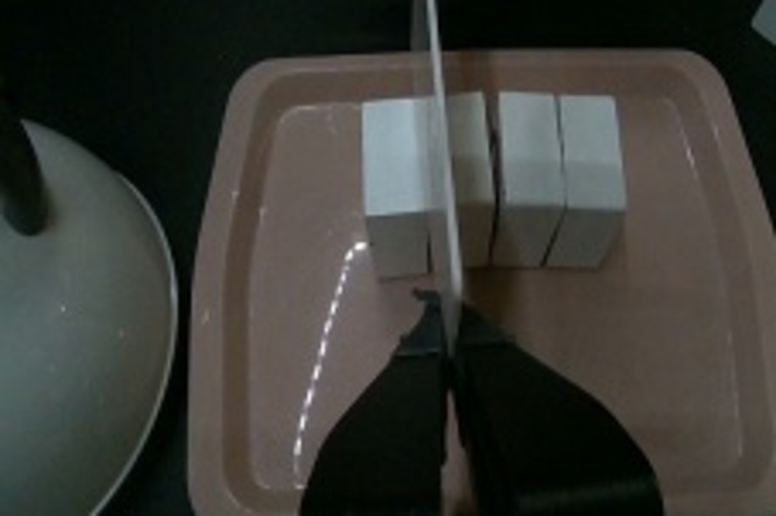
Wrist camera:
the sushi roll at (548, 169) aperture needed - 20 millimetres
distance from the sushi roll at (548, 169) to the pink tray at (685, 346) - 76 millimetres
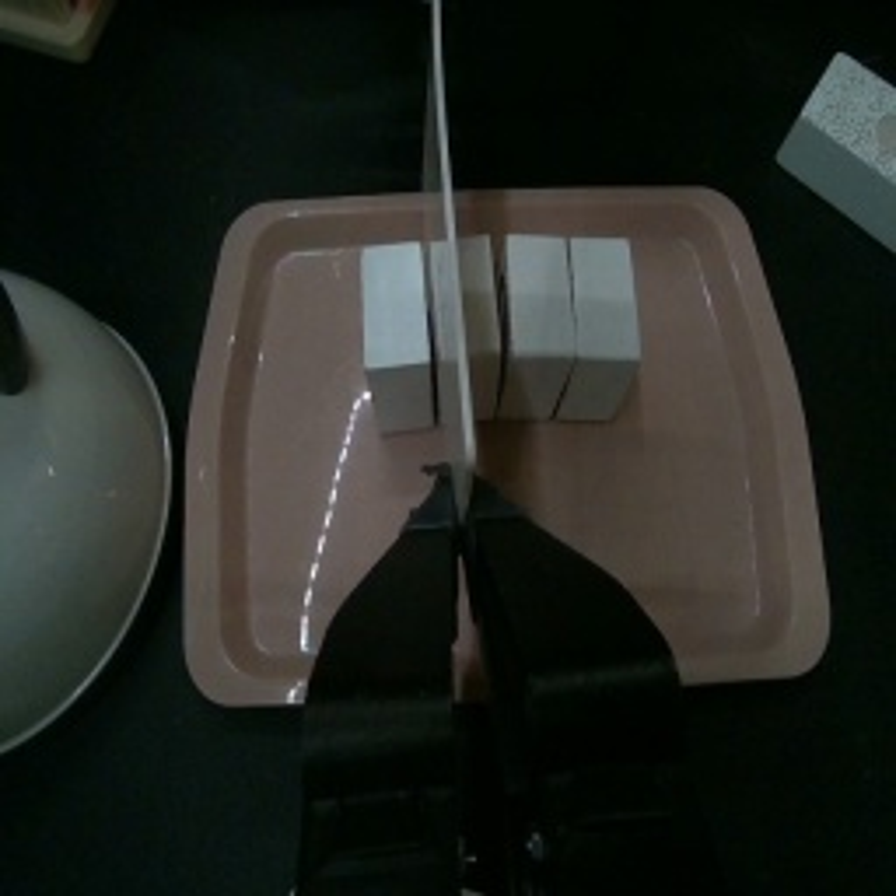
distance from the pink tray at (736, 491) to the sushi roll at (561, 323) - 84 millimetres
